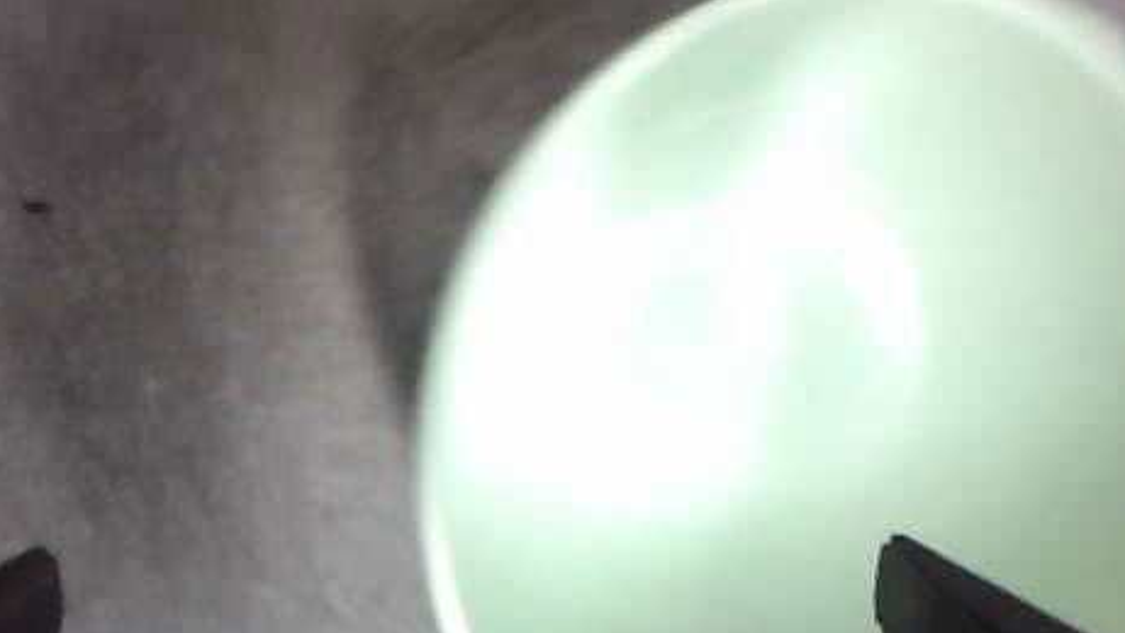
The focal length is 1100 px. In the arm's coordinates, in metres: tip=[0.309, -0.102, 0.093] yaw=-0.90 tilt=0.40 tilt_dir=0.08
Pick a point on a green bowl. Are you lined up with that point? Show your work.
Green bowl: at (863, 259)
Where the gripper would land: (430, 513)
Offset right in the image ≈ 0.091 m
Offset up in the image ≈ 0.035 m
Image right, in the arm's axes = (cos(yaw), sin(yaw)) = (cos(-0.90), sin(-0.90)) = (0.622, -0.783)
Image up, in the arm's axes = (-sin(yaw), cos(yaw)) = (0.783, 0.622)
Move = offset right × image right + offset up × image up = 0.091 × (0.622, -0.783) + 0.035 × (0.783, 0.622) = (0.084, -0.049) m
Target = tip + move = (0.309, -0.102) + (0.084, -0.049) = (0.393, -0.151) m
Distance to move = √(0.084² + (-0.049)²) = 0.097 m
Lined up (within 0.02 m)? 0.097 ≥ 0.02, so no
